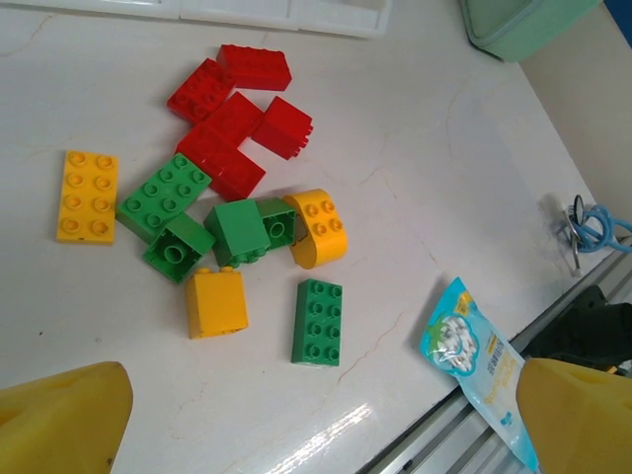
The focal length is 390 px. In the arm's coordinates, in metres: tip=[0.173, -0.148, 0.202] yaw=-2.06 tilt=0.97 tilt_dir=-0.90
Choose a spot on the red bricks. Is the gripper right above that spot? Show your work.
Red bricks: at (232, 118)
Going straight down, the gripper lands at: (173, 396)
Gap right in the image ≈ 0.013 m
Gap up in the image ≈ 0.208 m
Image right, in the arm's axes = (cos(yaw), sin(yaw)) = (cos(-2.06), sin(-2.06)) = (-0.470, -0.883)
Image up, in the arm's axes = (-sin(yaw), cos(yaw)) = (0.883, -0.470)
Move = gap right · image right + gap up · image up = 0.013 · (-0.470, -0.883) + 0.208 · (0.883, -0.470) = (0.178, -0.109) m
New position = tip + move = (0.173, -0.148) + (0.178, -0.109) = (0.351, -0.257) m
Length of the move = √(0.178² + (-0.109)²) = 0.209 m
Lined up (within 0.02 m)? 0.209 ≥ 0.02, so no
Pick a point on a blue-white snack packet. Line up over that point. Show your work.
Blue-white snack packet: at (474, 360)
Going straight down, the gripper lands at: (173, 396)
Gap right in the image ≈ 0.268 m
Gap up in the image ≈ 0.032 m
Image right, in the arm's axes = (cos(yaw), sin(yaw)) = (cos(-2.06), sin(-2.06)) = (-0.470, -0.883)
Image up, in the arm's axes = (-sin(yaw), cos(yaw)) = (0.883, -0.470)
Move = gap right · image right + gap up · image up = 0.268 · (-0.470, -0.883) + 0.032 · (0.883, -0.470) = (-0.098, -0.252) m
New position = tip + move = (0.173, -0.148) + (-0.098, -0.252) = (0.075, -0.400) m
Length of the move = √((-0.098)² + (-0.252)²) = 0.270 m
Already lined up (within 0.02 m)? 0.270 ≥ 0.02, so no
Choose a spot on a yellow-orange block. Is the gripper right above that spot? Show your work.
Yellow-orange block: at (215, 303)
Going straight down, the gripper lands at: (173, 396)
Gap right in the image ≈ 0.013 m
Gap up in the image ≈ 0.054 m
Image right, in the arm's axes = (cos(yaw), sin(yaw)) = (cos(-2.06), sin(-2.06)) = (-0.470, -0.883)
Image up, in the arm's axes = (-sin(yaw), cos(yaw)) = (0.883, -0.470)
Move = gap right · image right + gap up · image up = 0.013 · (-0.470, -0.883) + 0.054 · (0.883, -0.470) = (0.042, -0.037) m
New position = tip + move = (0.173, -0.148) + (0.042, -0.037) = (0.215, -0.185) m
Length of the move = √(0.042² + (-0.037)²) = 0.056 m
Lined up (within 0.02 m)? 0.056 ≥ 0.02, so no
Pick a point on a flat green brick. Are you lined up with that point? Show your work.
Flat green brick: at (316, 320)
Going straight down, the gripper lands at: (173, 396)
Gap right in the image ≈ 0.095 m
Gap up in the image ≈ 0.054 m
Image right, in the arm's axes = (cos(yaw), sin(yaw)) = (cos(-2.06), sin(-2.06)) = (-0.470, -0.883)
Image up, in the arm's axes = (-sin(yaw), cos(yaw)) = (0.883, -0.470)
Move = gap right · image right + gap up · image up = 0.095 · (-0.470, -0.883) + 0.054 · (0.883, -0.470) = (0.003, -0.109) m
New position = tip + move = (0.173, -0.148) + (0.003, -0.109) = (0.176, -0.257) m
Length of the move = √(0.003² + (-0.109)²) = 0.109 m
Lined up (within 0.02 m)? 0.109 ≥ 0.02, so no
